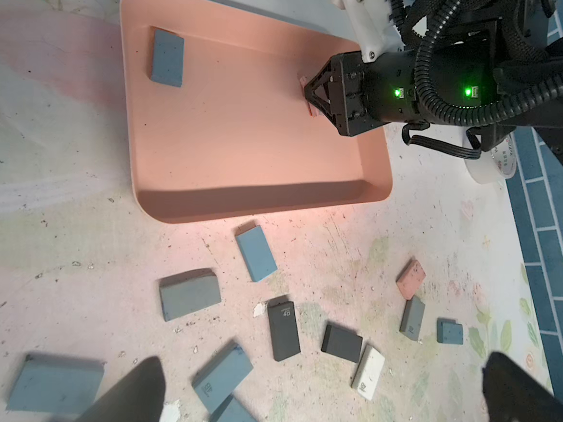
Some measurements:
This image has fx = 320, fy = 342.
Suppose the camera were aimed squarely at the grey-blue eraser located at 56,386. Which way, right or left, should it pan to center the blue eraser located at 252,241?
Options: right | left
right
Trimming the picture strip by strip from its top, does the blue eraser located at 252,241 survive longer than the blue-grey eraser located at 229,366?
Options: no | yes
no
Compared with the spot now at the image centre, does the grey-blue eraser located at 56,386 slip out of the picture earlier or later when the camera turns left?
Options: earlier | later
later
